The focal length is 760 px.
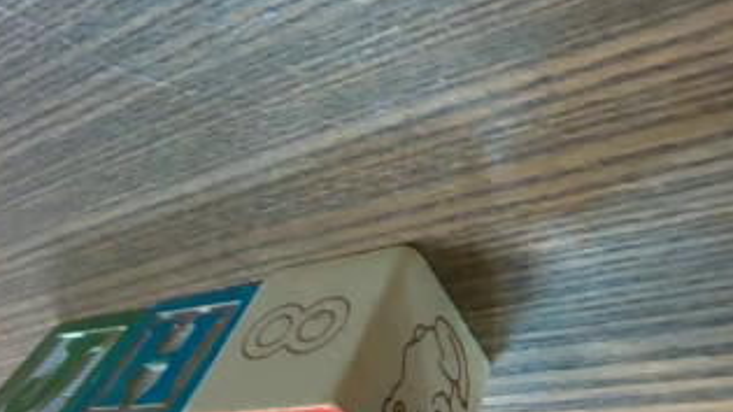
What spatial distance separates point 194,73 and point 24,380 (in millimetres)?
80

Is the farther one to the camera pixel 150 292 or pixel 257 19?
pixel 150 292

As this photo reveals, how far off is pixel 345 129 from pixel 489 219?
0.94 inches

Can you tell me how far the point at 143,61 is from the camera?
0.111m

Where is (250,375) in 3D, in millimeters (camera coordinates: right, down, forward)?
(-16, 24, 111)

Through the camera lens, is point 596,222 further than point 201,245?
No

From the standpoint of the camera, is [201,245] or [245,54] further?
[201,245]

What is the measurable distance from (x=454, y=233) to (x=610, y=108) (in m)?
0.032

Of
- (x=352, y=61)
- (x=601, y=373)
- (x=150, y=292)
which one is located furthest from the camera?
(x=150, y=292)

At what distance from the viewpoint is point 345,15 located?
9.4 cm

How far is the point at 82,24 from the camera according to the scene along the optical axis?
0.362 ft

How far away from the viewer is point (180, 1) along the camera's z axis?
0.332 feet

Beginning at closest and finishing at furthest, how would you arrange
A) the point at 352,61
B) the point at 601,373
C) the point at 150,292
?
the point at 352,61 < the point at 601,373 < the point at 150,292

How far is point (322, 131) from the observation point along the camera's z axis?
107 millimetres

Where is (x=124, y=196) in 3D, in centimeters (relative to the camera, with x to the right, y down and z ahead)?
(-4.0, -0.2, 13.2)

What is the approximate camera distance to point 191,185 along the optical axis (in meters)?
0.124

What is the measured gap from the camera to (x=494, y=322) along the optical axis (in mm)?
119

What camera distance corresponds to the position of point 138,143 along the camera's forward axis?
4.80 inches

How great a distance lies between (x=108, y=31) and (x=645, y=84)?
0.241 ft

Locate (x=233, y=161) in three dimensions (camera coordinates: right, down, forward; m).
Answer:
(-0.020, -0.007, 0.117)

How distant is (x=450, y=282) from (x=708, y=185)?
0.140 ft

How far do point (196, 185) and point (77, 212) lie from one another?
0.029 meters

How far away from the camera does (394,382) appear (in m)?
0.104
